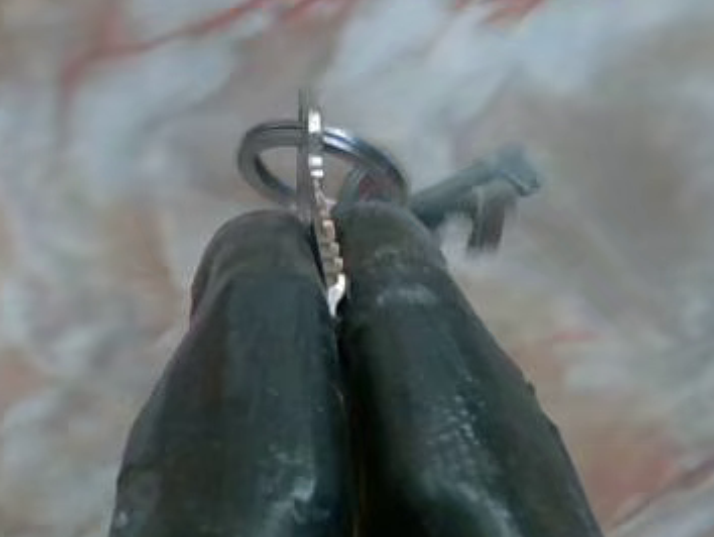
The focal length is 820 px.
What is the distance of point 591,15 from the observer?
0.811ft

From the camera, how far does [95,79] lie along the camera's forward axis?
0.737ft

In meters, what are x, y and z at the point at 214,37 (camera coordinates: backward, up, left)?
(-0.226, 0.066, 0.041)

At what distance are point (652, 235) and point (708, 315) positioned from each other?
1.96 inches

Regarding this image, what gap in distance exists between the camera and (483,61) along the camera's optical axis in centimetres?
24.8

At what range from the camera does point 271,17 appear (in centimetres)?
22.8

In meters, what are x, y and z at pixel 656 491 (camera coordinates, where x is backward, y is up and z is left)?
(-0.374, -0.095, -0.127)

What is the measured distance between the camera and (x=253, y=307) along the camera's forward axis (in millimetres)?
68

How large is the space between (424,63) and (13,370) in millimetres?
175

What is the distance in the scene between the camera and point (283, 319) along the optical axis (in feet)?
0.22

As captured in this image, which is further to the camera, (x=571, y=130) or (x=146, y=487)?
(x=571, y=130)

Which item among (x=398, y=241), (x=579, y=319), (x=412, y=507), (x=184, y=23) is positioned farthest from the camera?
(x=579, y=319)

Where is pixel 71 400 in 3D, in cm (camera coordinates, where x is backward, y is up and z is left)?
(-29.0, -4.8, 10.4)

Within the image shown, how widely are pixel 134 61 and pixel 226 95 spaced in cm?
2.9

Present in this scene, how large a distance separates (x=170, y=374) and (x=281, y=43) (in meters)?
0.18

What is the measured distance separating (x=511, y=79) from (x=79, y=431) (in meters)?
0.20

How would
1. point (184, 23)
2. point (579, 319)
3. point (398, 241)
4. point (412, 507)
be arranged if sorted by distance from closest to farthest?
point (412, 507), point (398, 241), point (184, 23), point (579, 319)

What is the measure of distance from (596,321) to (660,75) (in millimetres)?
93

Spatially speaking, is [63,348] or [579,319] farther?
[579,319]

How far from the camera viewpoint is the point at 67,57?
0.22 metres

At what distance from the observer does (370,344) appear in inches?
2.72

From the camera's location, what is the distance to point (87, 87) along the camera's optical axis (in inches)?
8.89

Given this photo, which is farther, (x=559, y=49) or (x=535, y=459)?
(x=559, y=49)
